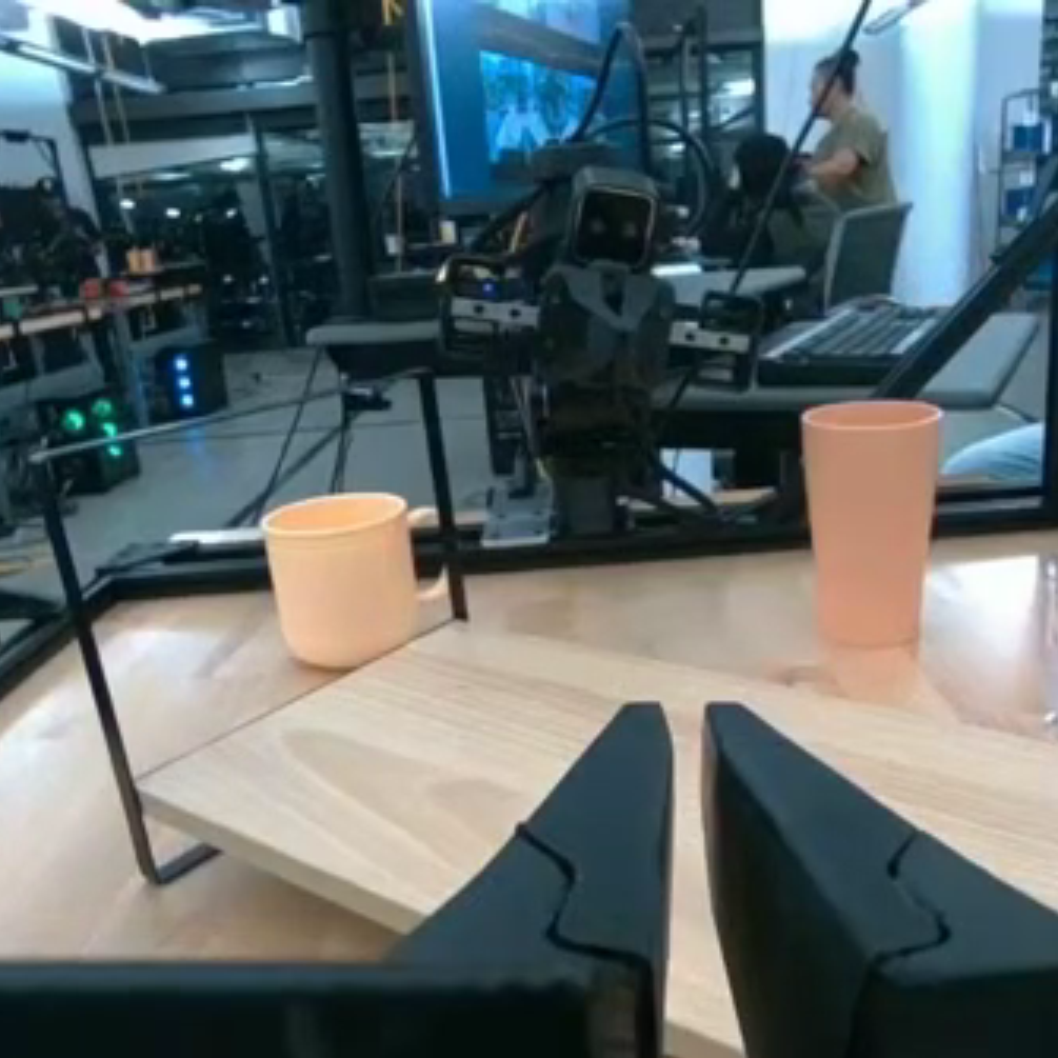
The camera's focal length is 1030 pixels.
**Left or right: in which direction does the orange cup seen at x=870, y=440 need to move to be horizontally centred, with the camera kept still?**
left

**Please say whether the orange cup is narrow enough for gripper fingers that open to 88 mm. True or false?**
True.

